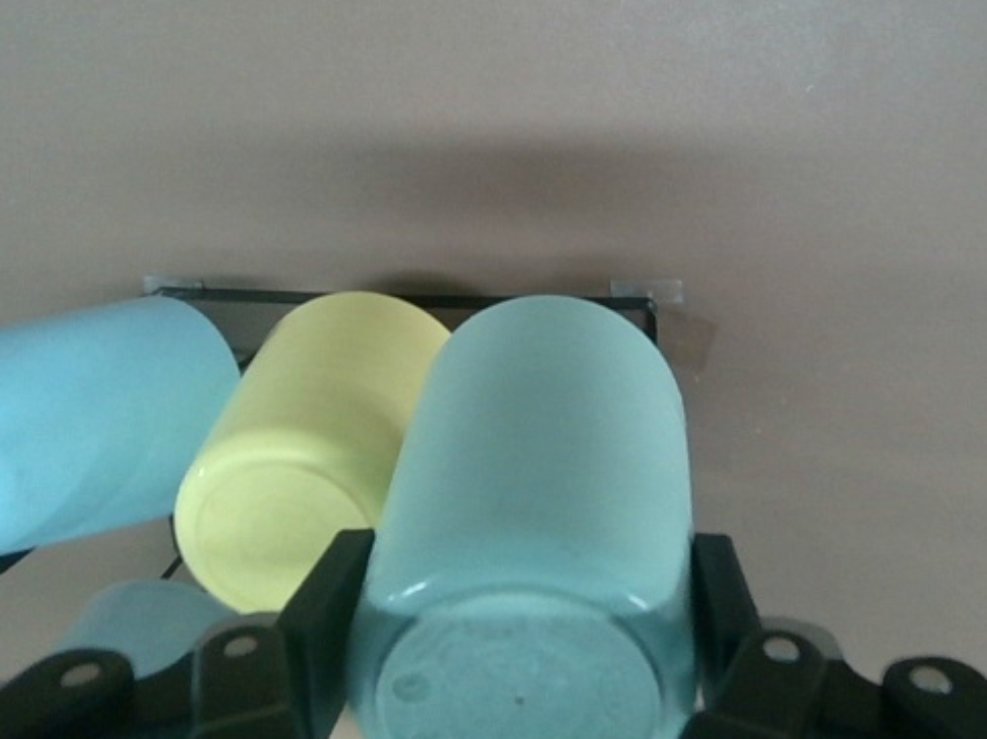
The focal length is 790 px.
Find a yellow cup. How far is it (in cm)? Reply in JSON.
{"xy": [294, 465], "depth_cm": 19.2}
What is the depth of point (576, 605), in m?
0.117
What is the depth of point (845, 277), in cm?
33.1
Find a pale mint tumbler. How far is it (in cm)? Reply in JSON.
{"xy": [519, 636], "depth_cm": 11.8}
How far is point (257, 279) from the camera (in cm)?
34.7
